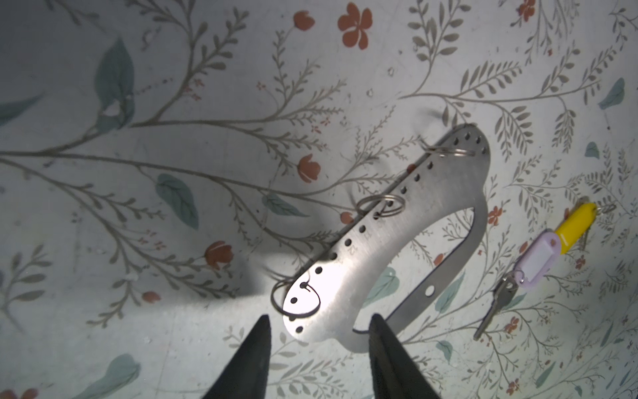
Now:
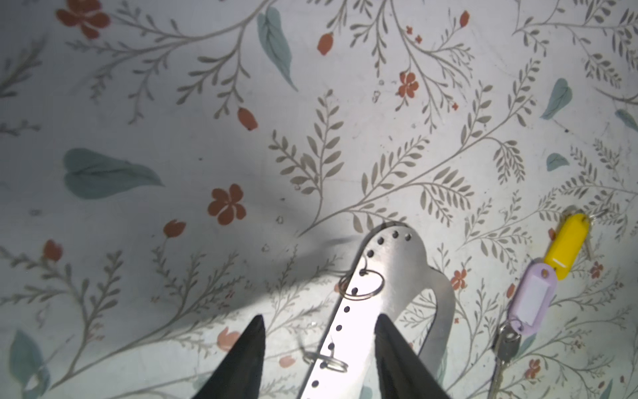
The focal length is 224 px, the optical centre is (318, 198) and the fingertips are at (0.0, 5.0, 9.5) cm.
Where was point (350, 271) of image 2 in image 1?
[424, 158]
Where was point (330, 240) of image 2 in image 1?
[420, 119]
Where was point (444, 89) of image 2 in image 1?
[549, 31]
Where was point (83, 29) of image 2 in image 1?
out of view
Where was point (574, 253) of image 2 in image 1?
[576, 237]
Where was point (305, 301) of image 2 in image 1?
[382, 166]
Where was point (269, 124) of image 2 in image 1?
out of view
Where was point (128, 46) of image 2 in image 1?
out of view
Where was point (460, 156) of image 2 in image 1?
[536, 101]
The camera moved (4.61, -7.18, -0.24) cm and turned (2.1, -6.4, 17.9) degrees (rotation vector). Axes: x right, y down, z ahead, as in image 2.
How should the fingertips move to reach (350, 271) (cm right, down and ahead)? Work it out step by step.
In image 1: (424, 158)
Lens distortion: small
Corrected for the turn = (424, 158) rotated by (-2.1, 6.4, -17.9) degrees = (437, 128)
Shift in y = 128 - 271 = -143 px
Pixels from centre = 128 - 198 = -70 px
Depth = (focal length × move down - pixels from centre × move ahead) / shift = (224 × (-7.18) - (-70) × (-0.24)) / (-143) = (-1608.32 - 16.8) / (-143) = -1625.12 / (-143) = 11.4 cm
Right of the camera ≈ 1.6 cm
Down from the camera ≈ 3.4 cm
Offset = (right, down, depth) - fingertips = (1.6, 3.4, 11.4) - (0.0, 5.0, 9.5) = (1.6, -1.6, 1.9) cm
Between the fingers? no
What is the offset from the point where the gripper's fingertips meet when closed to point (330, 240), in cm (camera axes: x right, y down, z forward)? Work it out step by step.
In image 1: (420, 119)
Lens distortion: small
Corrected for the turn = (420, 119) rotated by (-2.1, 6.4, -17.9) degrees = (420, 92)
Shift in y = 92 - 240 = -148 px
Pixels from centre = 92 - 198 = -106 px
Depth = (focal length × move down - pixels from centre × move ahead) / shift = (224 × (-7.18) - (-106) × (-0.24)) / (-148) = (-1608.32 - 25.44) / (-148) = -1633.76 / (-148) = 11.0 cm
Right of the camera ≈ 0.6 cm
Down from the camera ≈ 1.9 cm
Offset = (right, down, depth) - fingertips = (0.6, 1.9, 11.0) - (0.0, 5.0, 9.5) = (0.6, -3.1, 1.5) cm
Between the fingers? no
